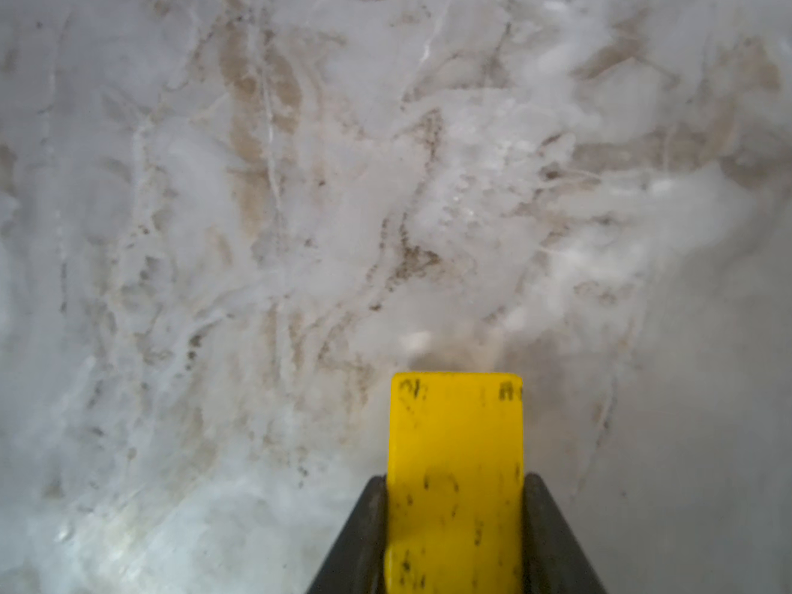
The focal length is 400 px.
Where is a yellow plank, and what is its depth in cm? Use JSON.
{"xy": [458, 414], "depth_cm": 9.0}
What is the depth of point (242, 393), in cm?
10.5
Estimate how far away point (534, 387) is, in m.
0.108
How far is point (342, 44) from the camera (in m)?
0.124
